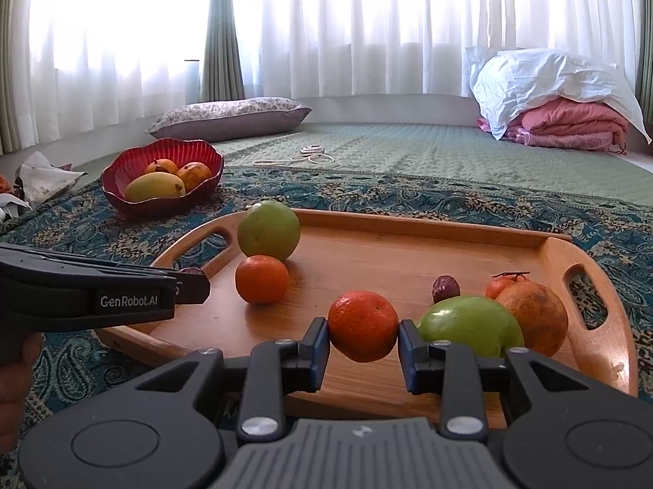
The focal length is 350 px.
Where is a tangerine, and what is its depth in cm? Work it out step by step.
Position in the image: (362, 325)
Endpoints: (362, 291), (362, 362)
Apparent span = 362 − 291 = 71 px
Actual span ≈ 2.9 cm
Distance = focal length × actual span / apparent span = 350 × 2.9 / 71 = 14.3 cm
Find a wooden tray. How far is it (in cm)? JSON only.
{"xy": [415, 247], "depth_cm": 34.9}
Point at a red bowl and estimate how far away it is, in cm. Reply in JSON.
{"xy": [119, 177], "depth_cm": 48.4}
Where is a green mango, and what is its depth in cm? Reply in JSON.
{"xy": [469, 323], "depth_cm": 15.5}
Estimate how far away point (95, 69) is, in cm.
92.9
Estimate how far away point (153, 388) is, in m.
0.068
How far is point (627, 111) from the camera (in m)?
1.027
